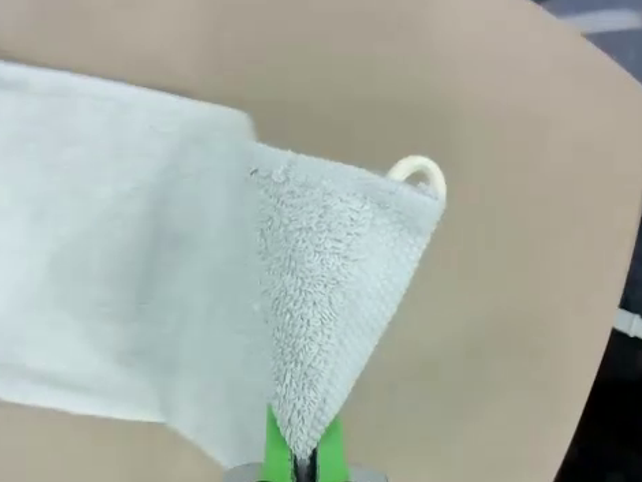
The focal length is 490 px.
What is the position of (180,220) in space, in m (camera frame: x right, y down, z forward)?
(-0.076, -0.012, 0.263)

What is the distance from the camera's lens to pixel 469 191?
13.09 inches

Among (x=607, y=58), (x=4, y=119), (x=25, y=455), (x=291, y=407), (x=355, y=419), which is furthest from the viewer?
(x=607, y=58)

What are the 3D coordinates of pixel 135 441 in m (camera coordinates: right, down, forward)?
(-0.116, 0.124, 0.277)

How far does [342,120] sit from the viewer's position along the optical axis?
0.288m

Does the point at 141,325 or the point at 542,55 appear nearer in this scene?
the point at 141,325

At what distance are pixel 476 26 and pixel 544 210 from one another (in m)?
0.152

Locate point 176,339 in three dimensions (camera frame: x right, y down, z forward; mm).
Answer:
(-83, 56, 273)

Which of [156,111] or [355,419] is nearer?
[156,111]

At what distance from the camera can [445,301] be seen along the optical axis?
1.125ft

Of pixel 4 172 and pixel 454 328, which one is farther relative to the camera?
pixel 454 328

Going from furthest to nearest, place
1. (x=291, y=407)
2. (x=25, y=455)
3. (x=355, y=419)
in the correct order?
(x=355, y=419) > (x=25, y=455) > (x=291, y=407)

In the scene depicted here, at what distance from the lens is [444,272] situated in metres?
0.338

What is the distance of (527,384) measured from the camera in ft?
1.312

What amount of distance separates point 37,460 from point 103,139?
0.659ft

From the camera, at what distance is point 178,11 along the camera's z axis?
0.241 meters

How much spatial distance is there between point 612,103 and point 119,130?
0.395m

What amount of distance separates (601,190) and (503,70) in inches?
6.06

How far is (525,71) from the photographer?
33.4 centimetres

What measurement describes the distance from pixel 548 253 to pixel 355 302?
303mm

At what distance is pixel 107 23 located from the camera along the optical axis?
22.8 centimetres

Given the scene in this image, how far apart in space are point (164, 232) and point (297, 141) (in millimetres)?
90

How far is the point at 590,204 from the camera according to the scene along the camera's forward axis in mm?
387
